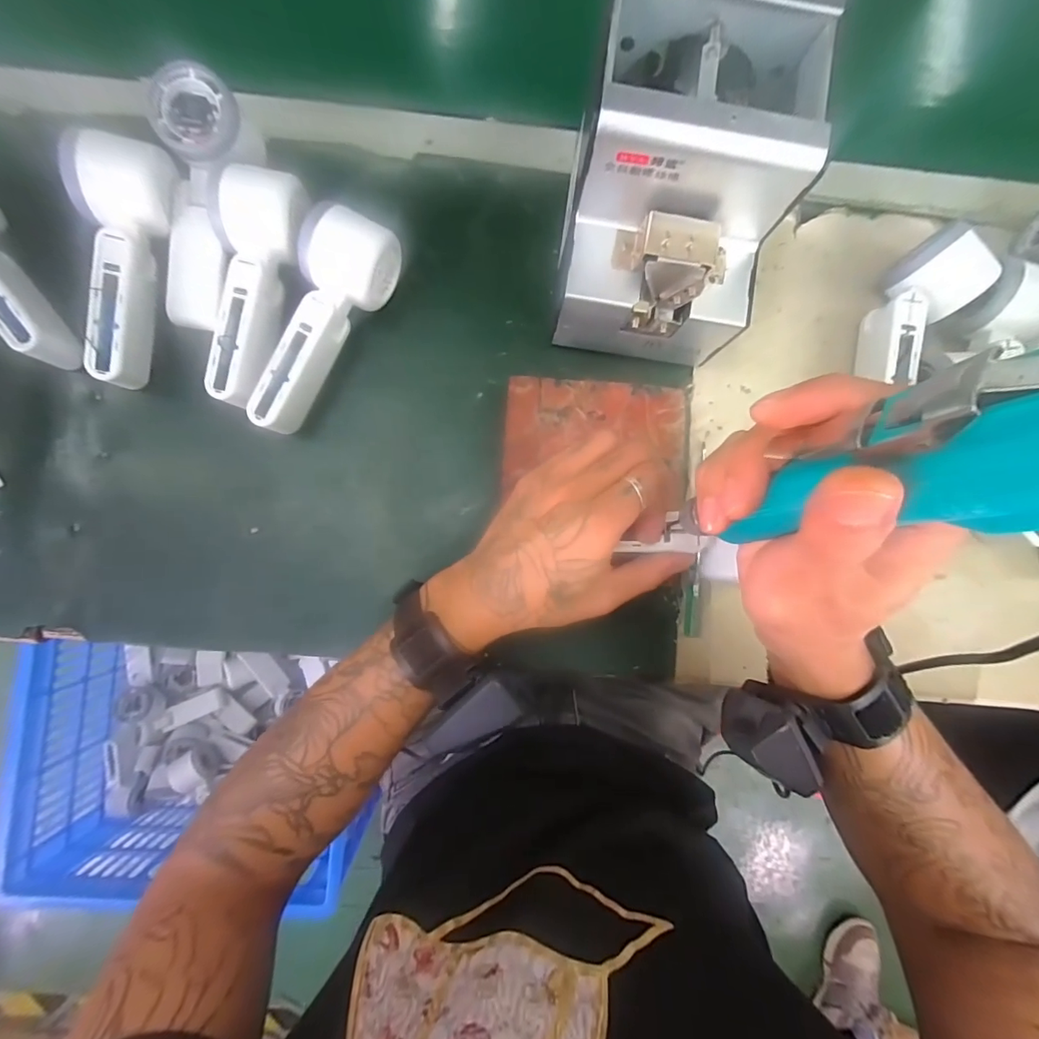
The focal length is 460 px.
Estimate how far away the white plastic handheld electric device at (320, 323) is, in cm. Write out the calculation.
Edge pixels: (360, 213), (289, 435)
True size ≈ 17.0 cm
Apparent size = √((360 − 289)² + (435 − 213)²) = 233 px
Distance = focal length × true size / apparent size = 460 × 17.0 / 233 = 33.6 cm
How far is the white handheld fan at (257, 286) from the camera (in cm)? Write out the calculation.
Edge pixels: (260, 166), (243, 407)
True size ≈ 17.5 cm
Apparent size = √((260 − 243)² + (407 − 166)²) = 242 px
Distance = focal length × true size / apparent size = 460 × 17.5 / 242 = 33.3 cm
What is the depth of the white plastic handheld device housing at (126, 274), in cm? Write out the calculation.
Edge pixels: (117, 134), (117, 386)
True size ≈ 18.0 cm
Apparent size = 386 − 134 = 252 px
Distance = focal length × true size / apparent size = 460 × 18.0 / 252 = 32.9 cm
